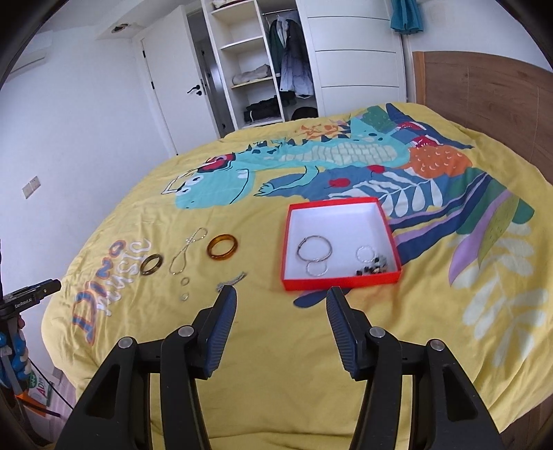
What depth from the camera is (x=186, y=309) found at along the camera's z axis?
0.378m

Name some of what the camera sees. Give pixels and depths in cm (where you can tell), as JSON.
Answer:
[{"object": "dark bead bracelet", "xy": [373, 266]}, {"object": "wooden headboard", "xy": [484, 93]}, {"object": "open wardrobe", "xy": [263, 69], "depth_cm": 136.9}]

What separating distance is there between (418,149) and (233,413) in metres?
0.873

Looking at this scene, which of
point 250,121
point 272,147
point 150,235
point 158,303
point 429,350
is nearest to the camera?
point 429,350

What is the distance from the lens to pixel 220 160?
911 mm

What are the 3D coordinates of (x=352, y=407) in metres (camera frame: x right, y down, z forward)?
(0.093, 0.223, 0.200)

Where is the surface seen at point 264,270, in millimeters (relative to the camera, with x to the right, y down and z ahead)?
(-32, 68, 416)

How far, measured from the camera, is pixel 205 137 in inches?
75.93

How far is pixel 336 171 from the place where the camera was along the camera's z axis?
0.638m

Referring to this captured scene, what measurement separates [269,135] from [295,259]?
0.860 m

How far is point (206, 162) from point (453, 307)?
1.103 metres

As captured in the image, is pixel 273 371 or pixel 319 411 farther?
pixel 273 371

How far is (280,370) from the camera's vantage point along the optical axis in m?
0.264

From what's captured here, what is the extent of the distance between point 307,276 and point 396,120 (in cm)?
89.0

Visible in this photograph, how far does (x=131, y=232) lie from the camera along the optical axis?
2.105 ft

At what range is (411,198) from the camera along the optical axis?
0.466m

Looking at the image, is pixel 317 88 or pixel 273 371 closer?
pixel 273 371

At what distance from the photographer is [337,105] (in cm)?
135.9
